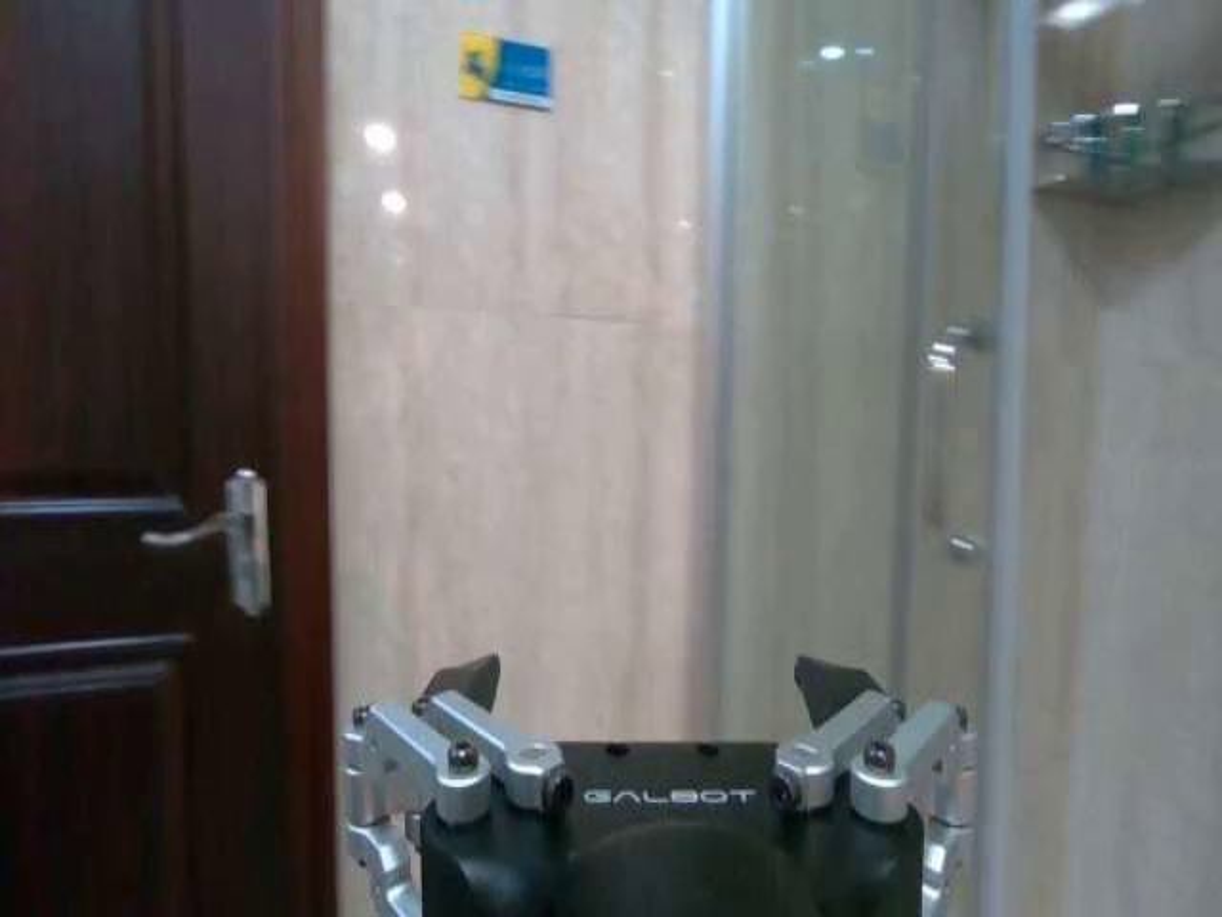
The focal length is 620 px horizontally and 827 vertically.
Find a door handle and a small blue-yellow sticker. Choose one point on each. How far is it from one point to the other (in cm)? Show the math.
Door handle: pixel (243, 516), depth ≈ 85.9 cm
Small blue-yellow sticker: pixel (503, 71), depth ≈ 83.4 cm
Gap across the image ≈ 58.0 cm
Depth gap = 85.9 - 83.4 = 2.5 cm
Distance = sqrt(gap across the image^2 + depth gap^2) = sqrt(58.0^2 + 2.5^2) = 58.1 cm
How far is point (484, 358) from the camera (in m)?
0.847
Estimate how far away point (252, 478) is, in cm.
86.3
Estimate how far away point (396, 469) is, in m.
0.825
